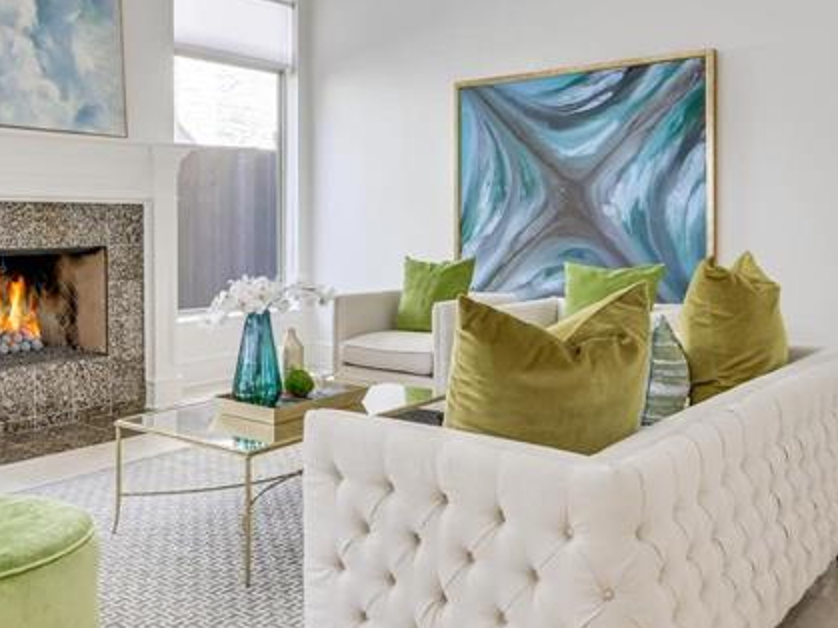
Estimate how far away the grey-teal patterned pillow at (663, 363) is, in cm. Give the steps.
Opposite edges: (663, 313), (650, 426)
Real span ≈ 28.6 cm
Apparent span = √((663 - 650)² + (426 - 313)²) = 114 px
Focal length ≈ 920 px
Distance from the camera = focal length · real span / apparent span = 920 · 28.6 / 114 = 230.8 cm
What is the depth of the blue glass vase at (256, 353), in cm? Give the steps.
Opposite edges: (267, 311), (255, 405)
Real span ≈ 33.6 cm
Apparent span = √((267 - 255)² + (405 - 311)²) = 95 px
Distance from the camera = focal length · real span / apparent span = 920 · 33.6 / 95 = 325.4 cm
